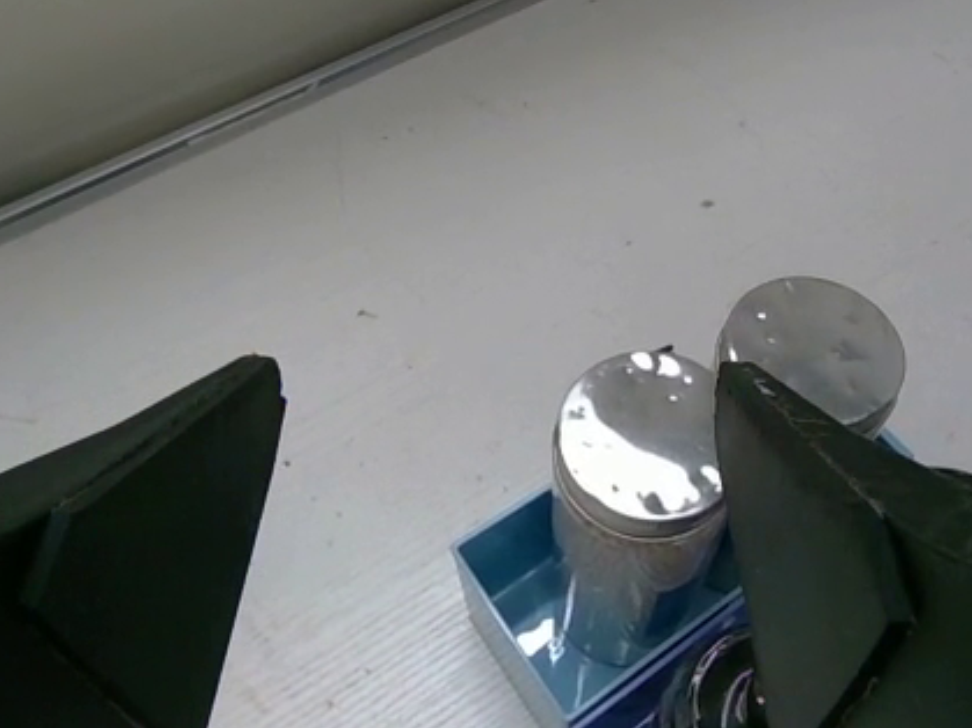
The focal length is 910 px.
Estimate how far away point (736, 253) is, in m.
0.509
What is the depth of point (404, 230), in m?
0.525
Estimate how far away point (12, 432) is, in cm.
45.0
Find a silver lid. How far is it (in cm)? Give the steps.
Location: (632, 437)
Edge pixels: (637, 353), (637, 534)
Size in pixels = 534 − 353 = 181 px
Real size ≈ 5.6 cm
Depth = focal length × real size ÷ size in pixels = 910 × 5.6 ÷ 181 = 28.2 cm
